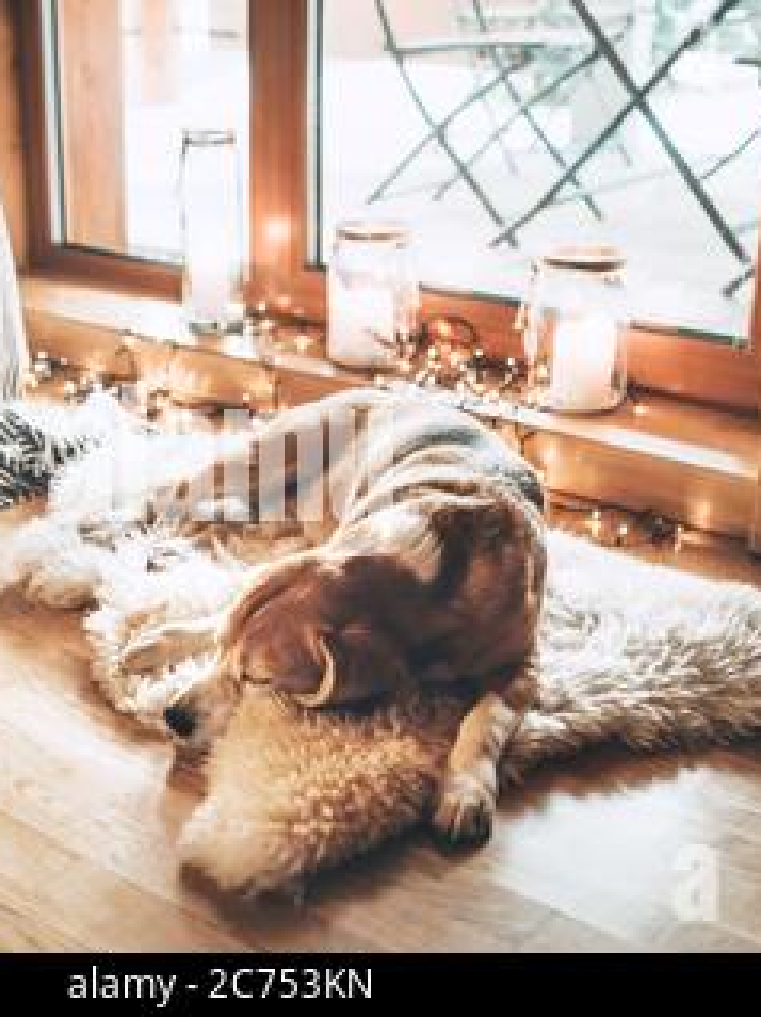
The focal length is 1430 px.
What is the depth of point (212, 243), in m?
2.71
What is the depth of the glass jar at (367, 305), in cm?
246.9
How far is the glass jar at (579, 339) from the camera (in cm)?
223.0
